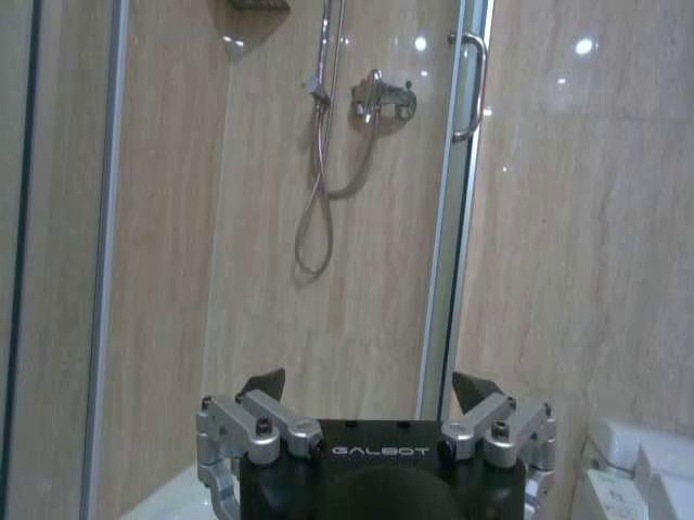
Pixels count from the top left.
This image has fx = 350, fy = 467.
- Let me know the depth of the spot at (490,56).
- approx. 1.053 m
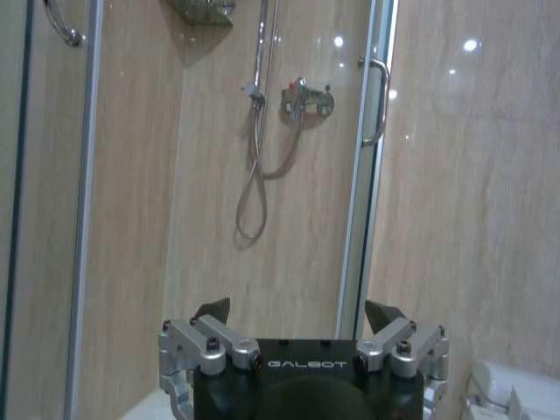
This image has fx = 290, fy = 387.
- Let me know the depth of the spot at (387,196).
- approx. 1.058 m
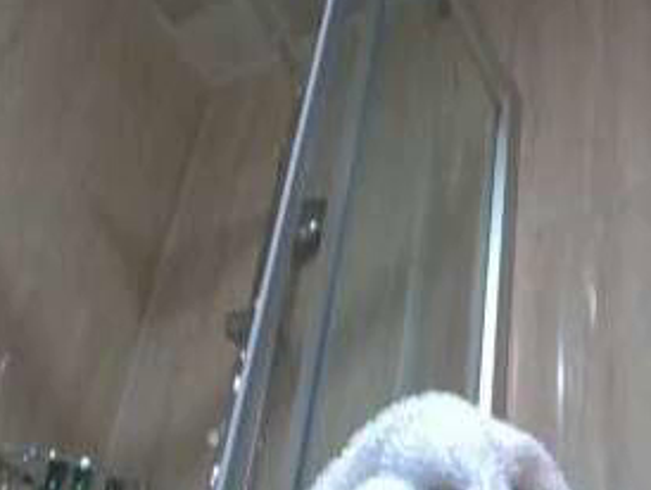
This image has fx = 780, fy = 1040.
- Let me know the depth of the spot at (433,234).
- approx. 1.150 m
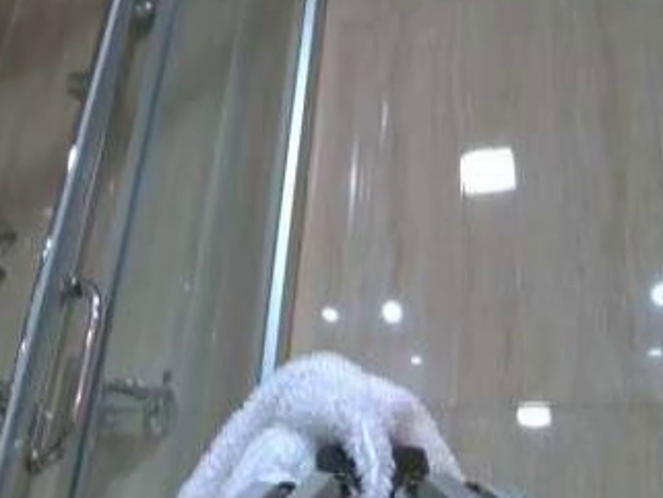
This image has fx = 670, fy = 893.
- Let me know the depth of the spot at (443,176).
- approx. 1.146 m
